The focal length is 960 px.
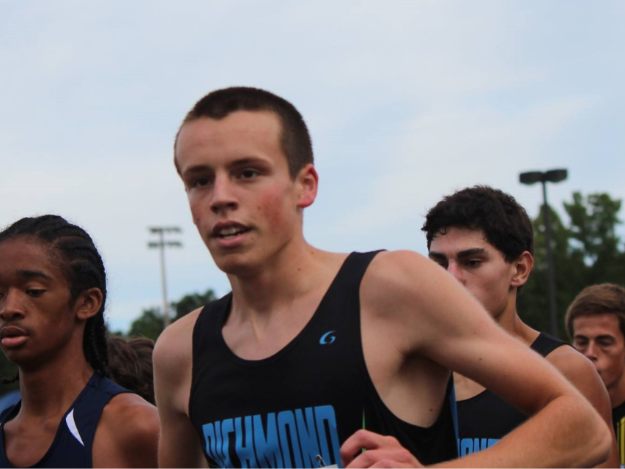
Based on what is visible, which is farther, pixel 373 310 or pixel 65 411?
pixel 65 411

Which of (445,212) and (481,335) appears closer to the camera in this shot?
(481,335)

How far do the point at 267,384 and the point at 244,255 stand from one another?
39 centimetres

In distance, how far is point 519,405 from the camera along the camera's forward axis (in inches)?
106

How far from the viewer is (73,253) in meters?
4.42

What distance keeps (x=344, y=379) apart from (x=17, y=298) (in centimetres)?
197

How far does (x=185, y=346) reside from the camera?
3138 mm

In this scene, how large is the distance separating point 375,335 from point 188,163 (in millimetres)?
769

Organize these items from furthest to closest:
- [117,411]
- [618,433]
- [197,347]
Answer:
[618,433]
[117,411]
[197,347]

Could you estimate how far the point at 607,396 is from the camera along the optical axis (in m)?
4.48

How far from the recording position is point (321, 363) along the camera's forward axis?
276cm

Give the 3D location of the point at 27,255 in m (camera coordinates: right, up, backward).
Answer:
(-1.28, -0.09, -4.24)

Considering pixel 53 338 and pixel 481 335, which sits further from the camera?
pixel 53 338

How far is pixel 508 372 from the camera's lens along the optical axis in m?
2.66

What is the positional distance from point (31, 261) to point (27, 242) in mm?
118

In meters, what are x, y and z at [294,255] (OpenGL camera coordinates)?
(-0.06, -0.07, -3.00)

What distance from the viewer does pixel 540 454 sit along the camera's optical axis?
2542 millimetres

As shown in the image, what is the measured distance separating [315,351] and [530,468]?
67 centimetres

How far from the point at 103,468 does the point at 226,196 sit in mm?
1681

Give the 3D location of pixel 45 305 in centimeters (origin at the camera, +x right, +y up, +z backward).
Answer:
(-118, -32, -419)

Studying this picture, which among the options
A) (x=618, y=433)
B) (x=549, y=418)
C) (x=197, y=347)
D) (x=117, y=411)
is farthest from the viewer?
(x=618, y=433)

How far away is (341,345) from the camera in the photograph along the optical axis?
276cm

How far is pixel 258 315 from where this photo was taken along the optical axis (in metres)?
3.00
